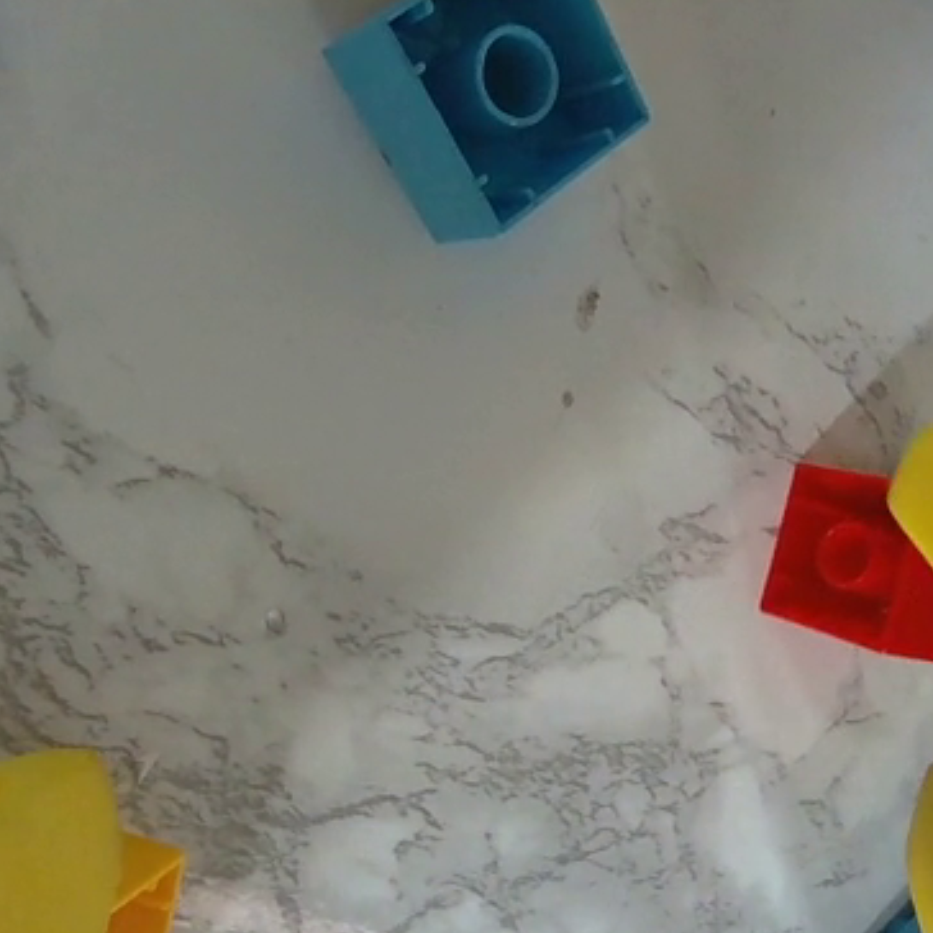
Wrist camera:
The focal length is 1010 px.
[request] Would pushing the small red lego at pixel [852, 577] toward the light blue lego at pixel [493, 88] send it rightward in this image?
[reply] no
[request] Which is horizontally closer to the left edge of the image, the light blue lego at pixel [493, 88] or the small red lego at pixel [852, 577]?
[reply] the light blue lego
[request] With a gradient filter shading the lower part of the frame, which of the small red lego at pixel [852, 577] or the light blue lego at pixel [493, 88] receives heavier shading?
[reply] the small red lego
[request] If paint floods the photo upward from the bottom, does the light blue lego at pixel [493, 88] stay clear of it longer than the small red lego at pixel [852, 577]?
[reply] yes
